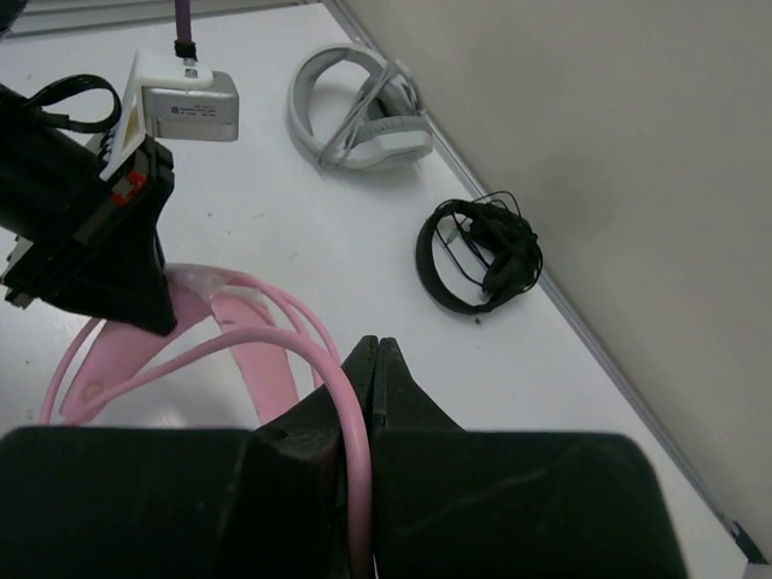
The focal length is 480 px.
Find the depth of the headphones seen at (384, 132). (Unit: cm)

59.5

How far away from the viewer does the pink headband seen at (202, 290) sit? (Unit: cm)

28.1

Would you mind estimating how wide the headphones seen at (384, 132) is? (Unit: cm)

18.1

